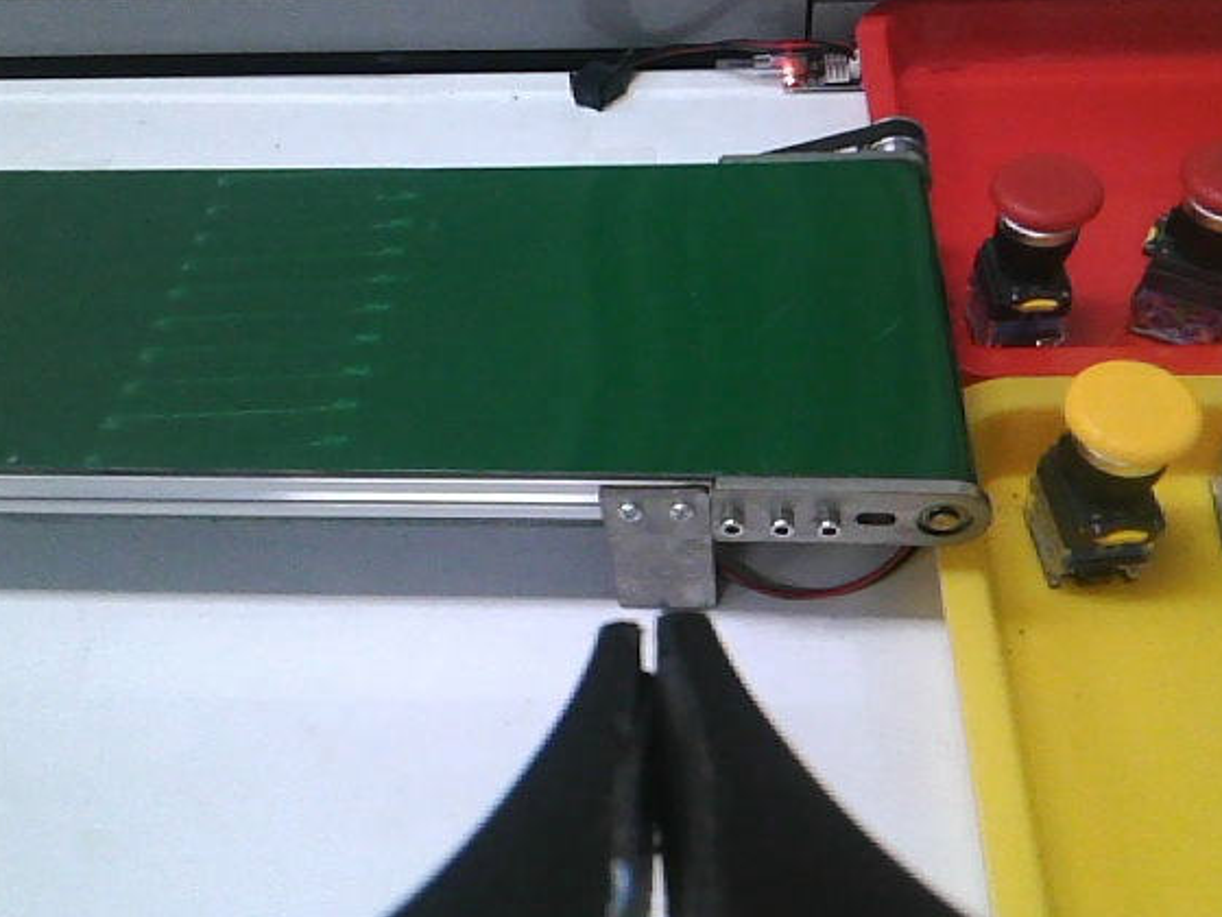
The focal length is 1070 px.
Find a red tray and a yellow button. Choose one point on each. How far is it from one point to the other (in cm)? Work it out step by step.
Red tray: pixel (1120, 77), depth ≈ 53.8 cm
Yellow button: pixel (1129, 411), depth ≈ 30.7 cm
Difference across the image ≈ 19.2 cm
Depth difference = 53.8 − 30.7 = 23.1 cm
Distance = √(difference across the image² + depth difference²) = √(19.2² + 23.1²) = 30.0 cm
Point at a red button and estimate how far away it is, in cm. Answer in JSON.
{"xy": [1041, 191], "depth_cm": 37.3}
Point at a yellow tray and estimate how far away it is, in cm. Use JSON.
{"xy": [1159, 717], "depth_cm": 32.6}
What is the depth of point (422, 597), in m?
0.378
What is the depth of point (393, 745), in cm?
34.3
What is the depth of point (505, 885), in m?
0.068
